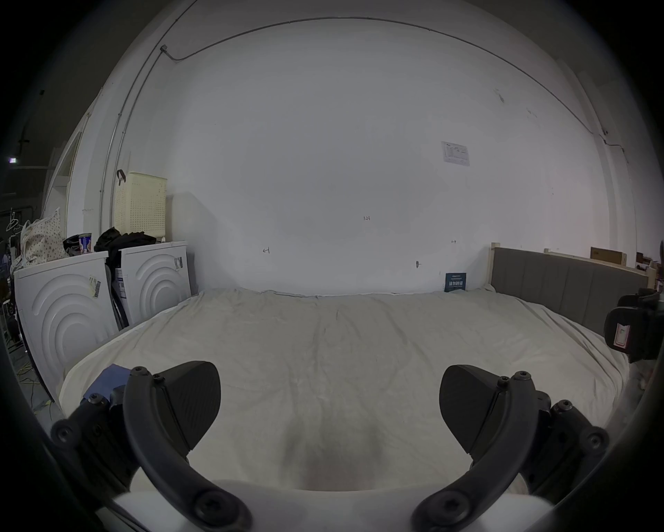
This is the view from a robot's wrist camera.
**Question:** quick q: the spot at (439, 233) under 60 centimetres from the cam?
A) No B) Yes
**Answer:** A

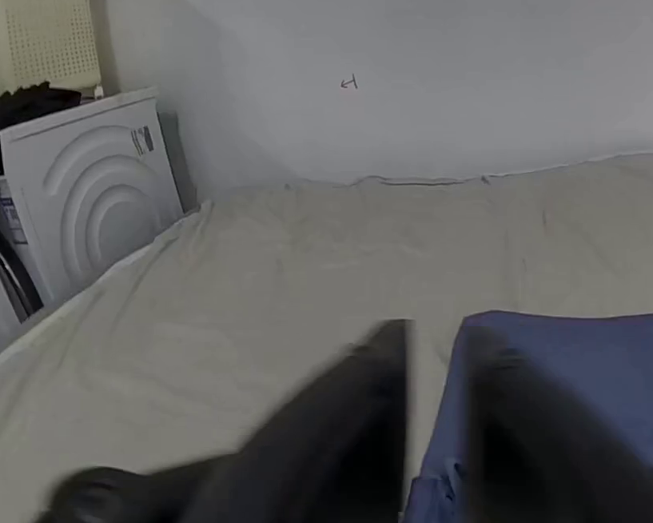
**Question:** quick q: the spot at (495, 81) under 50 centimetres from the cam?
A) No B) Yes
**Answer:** A

